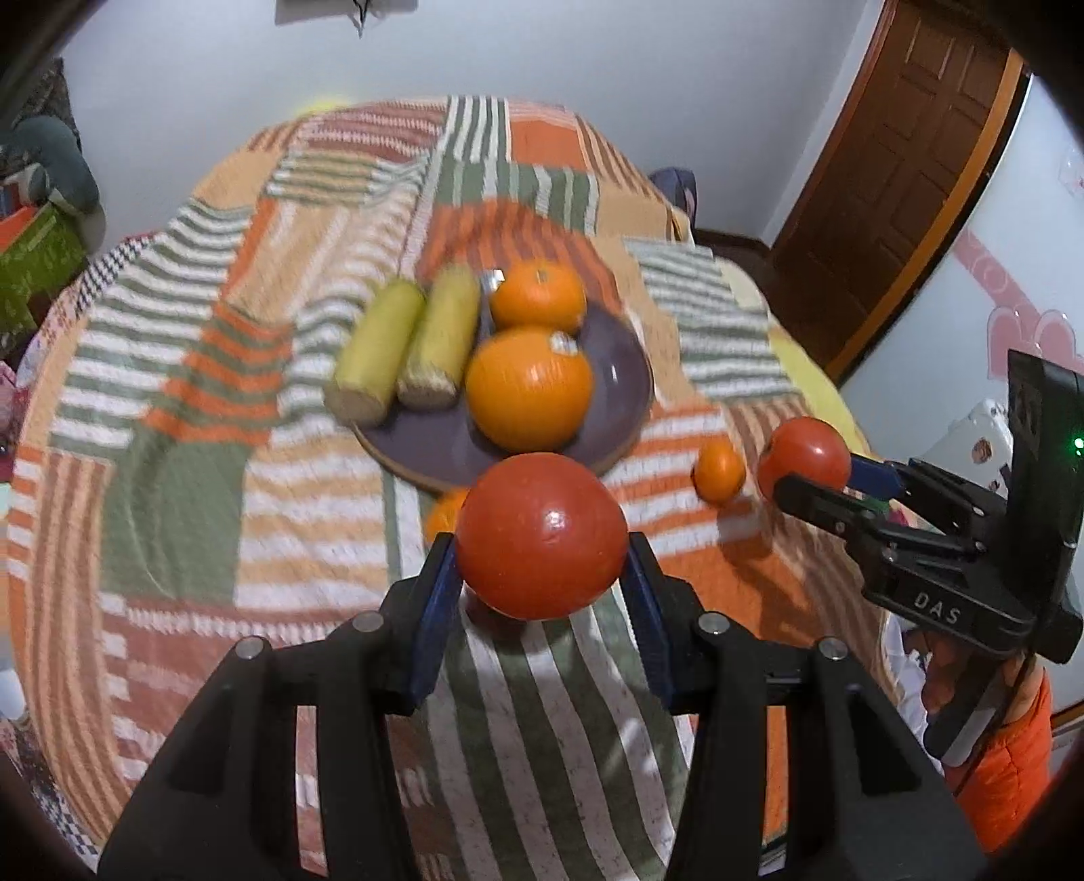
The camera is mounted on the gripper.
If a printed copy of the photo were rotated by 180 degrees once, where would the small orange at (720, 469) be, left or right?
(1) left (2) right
1
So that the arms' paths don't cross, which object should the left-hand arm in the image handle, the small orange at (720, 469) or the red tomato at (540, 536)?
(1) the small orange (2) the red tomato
2
